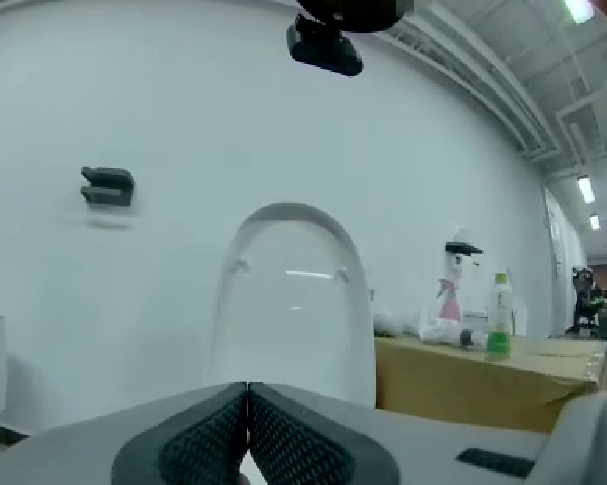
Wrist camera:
Question: Is it more than 10 inches from the camera to the spot at 144,251? Yes or no?
Answer: Yes.

Question: Distance from camera: which is greater, the spot at 236,125 or the spot at 99,309? Use a full sentence.
Answer: When the spot at 236,125 and the spot at 99,309 are compared by camera distance, the farther is the spot at 236,125.

Question: Which lies at the greater depth: the spot at 197,211 or the spot at 242,55? Use a full sentence.
Answer: Of the spot at 197,211 and the spot at 242,55, the one farther from the camera is the spot at 242,55.

Question: Find the real distance, not the image one, between the spot at 67,230 and the spot at 242,55. Use a full sentence.
Answer: From the spot at 67,230 to the spot at 242,55 it is 47.0 inches.

Question: Let me know how far beyond the spot at 67,230 the spot at 255,102 sits along the viewing direction. Use a full sentence.
Answer: The depth offset of the spot at 255,102 relative to the spot at 67,230 is 17.1 inches.

Question: Not the pixel distance, the real one: how far is the spot at 99,309 from the spot at 197,211? Use a full sentence.
Answer: The spot at 99,309 and the spot at 197,211 sit about 20.0 inches from each other.

